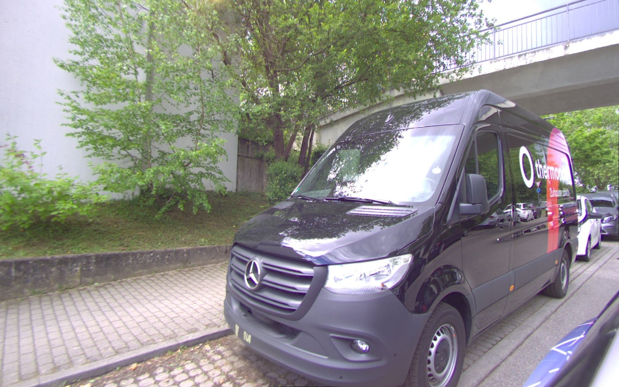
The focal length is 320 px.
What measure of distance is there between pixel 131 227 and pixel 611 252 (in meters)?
11.1

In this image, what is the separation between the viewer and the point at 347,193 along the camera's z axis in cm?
288

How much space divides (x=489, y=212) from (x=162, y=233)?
222 inches

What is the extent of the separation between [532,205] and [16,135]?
29.0 ft

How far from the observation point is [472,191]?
241 centimetres

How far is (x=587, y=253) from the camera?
7066mm

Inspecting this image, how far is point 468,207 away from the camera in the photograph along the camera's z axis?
2.41 m

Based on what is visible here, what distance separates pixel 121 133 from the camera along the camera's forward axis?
6.32 m

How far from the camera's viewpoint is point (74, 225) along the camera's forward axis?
5.70 metres

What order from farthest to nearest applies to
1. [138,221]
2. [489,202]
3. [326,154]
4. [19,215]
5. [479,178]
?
[138,221]
[19,215]
[326,154]
[489,202]
[479,178]

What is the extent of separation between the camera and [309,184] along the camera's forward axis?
368 centimetres

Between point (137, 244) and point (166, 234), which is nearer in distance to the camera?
point (137, 244)

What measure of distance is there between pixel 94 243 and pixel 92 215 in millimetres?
1295

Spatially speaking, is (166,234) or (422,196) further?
(166,234)

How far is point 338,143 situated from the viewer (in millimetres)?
3880

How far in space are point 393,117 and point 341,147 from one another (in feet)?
2.59

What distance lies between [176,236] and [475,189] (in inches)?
215

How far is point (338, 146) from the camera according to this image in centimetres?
381

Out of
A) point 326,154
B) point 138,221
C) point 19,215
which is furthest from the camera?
point 138,221

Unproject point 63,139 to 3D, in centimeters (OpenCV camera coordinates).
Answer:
(-524, -105, 692)

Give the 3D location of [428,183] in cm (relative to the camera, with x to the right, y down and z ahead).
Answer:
(101, -5, 261)

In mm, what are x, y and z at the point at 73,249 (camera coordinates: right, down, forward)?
(-3503, 870, 4841)

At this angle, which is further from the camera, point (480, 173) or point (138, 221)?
point (138, 221)
